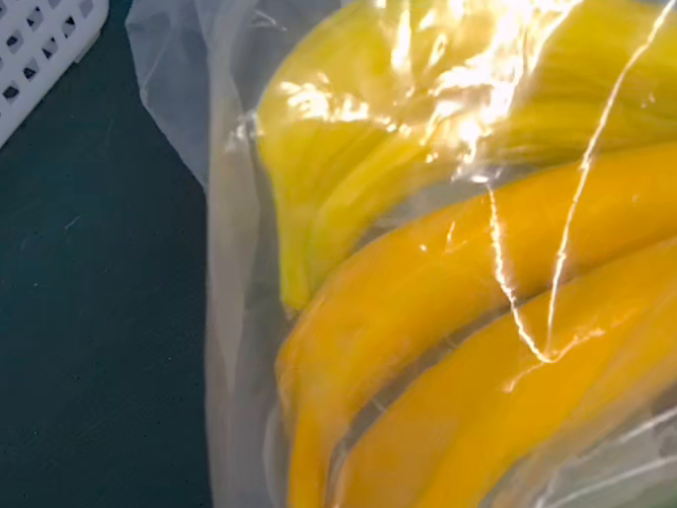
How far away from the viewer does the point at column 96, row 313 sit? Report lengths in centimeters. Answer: 24.6
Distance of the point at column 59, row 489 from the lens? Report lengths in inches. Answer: 8.8
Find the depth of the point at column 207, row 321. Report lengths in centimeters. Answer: 23.3
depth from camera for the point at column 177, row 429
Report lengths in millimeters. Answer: 222
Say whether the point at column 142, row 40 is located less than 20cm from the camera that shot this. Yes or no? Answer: no
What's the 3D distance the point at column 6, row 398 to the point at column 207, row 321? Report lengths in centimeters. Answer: 6.4
